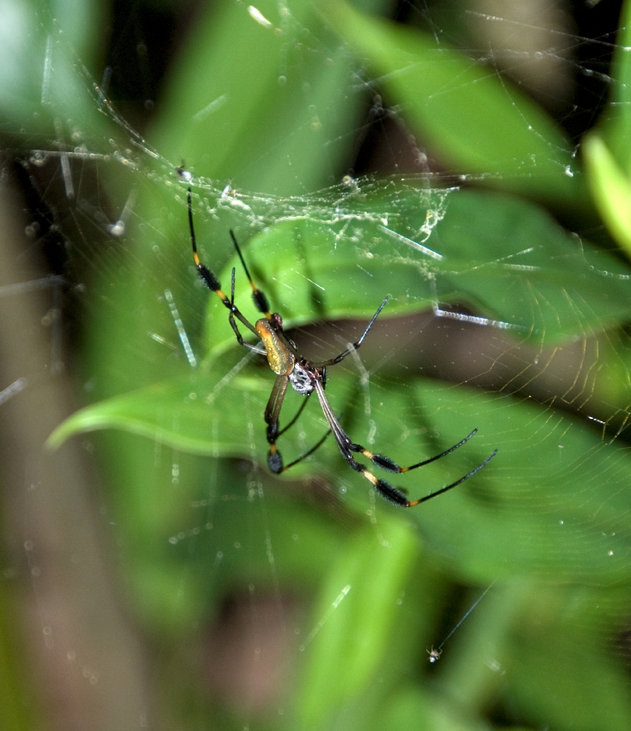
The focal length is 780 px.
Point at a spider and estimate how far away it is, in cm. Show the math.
Position in the image: (308, 383)
Opposite edges: (189, 187), (419, 502)
Size in pixels = √((419 - 189)² + (502 - 187)²) = 390 px
Actual size ≈ 10.5 cm
Distance from the camera = focal length × actual size / size in pixels = 780 × 10.5 / 390 = 21.0 cm
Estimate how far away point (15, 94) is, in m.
0.228
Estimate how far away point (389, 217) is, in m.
0.177
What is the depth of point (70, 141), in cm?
22.8
